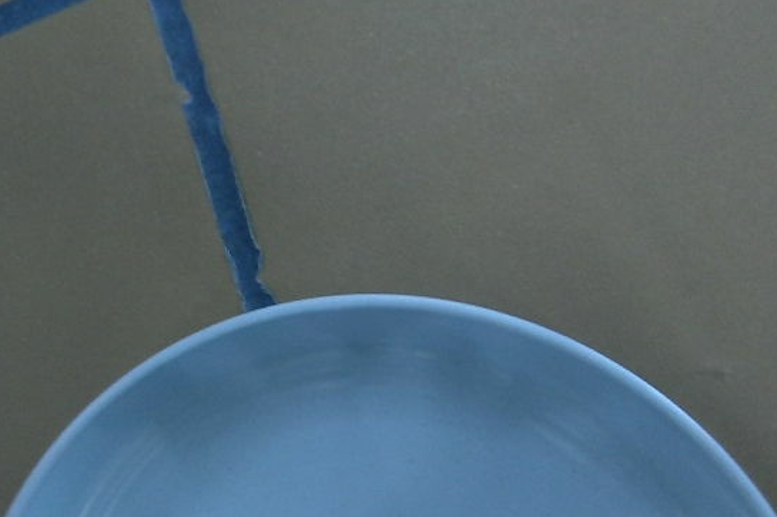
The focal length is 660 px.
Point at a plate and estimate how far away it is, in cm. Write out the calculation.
Position in the image: (381, 482)
Edge pixels: (24, 486), (752, 486)
Size in pixels = 752 - 24 = 728 px
True size ≈ 16.9 cm
Distance from the camera = focal length * true size / size in pixels = 660 * 16.9 / 728 = 15.3 cm
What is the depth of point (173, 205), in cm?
18.7
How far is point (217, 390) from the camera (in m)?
0.167
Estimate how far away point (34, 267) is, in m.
0.193
